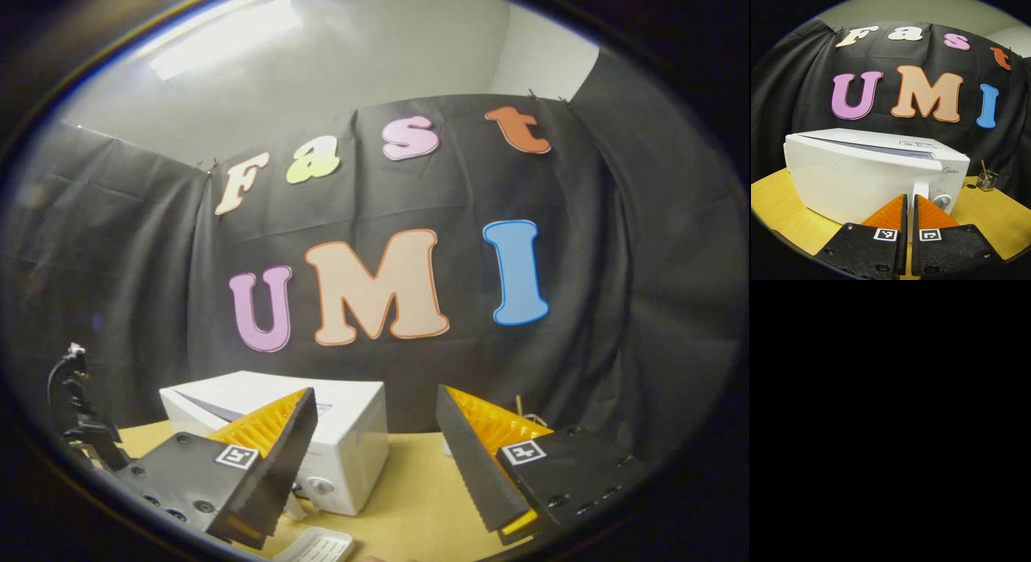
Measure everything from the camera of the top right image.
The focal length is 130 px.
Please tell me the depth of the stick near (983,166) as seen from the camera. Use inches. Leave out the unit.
19
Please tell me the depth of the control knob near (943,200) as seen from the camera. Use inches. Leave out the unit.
8
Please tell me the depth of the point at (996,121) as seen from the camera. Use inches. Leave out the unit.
20
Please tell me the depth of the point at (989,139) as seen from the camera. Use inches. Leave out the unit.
21
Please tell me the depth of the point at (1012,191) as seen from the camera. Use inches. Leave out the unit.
20
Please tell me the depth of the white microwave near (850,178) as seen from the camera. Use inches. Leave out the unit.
7
